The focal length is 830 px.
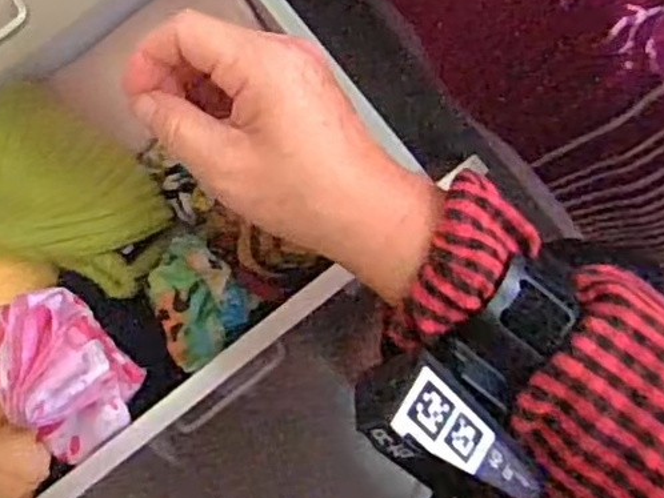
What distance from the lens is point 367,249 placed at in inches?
12.19

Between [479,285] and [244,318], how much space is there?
1.157 feet

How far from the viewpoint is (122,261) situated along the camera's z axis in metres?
0.622

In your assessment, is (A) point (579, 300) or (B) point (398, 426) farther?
(A) point (579, 300)

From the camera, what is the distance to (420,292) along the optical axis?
12.07 inches

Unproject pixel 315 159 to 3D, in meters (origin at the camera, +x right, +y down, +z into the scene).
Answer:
(-0.006, -0.033, 0.298)

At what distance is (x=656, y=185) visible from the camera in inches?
19.35

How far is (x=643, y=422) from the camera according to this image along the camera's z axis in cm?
31.1

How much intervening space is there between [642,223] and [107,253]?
1.209 feet

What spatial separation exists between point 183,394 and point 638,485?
33.7cm

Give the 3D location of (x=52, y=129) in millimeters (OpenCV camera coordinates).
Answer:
(-215, -91, 617)

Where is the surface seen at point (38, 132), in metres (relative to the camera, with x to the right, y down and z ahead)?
(-0.226, -0.089, 0.615)

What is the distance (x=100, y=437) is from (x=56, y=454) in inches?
1.40

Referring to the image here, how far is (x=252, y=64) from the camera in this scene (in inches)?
11.57

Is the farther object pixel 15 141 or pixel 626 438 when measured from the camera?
pixel 15 141

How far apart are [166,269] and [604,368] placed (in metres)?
0.369

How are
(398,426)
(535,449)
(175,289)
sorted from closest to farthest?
1. (398,426)
2. (535,449)
3. (175,289)

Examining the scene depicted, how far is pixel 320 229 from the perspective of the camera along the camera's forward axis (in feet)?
1.004

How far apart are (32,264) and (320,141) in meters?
0.380

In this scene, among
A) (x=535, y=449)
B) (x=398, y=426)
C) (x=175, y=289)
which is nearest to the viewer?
(x=398, y=426)

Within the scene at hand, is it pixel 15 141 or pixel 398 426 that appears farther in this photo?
pixel 15 141

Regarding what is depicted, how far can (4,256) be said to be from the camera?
1.958ft

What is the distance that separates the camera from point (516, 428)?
317 mm
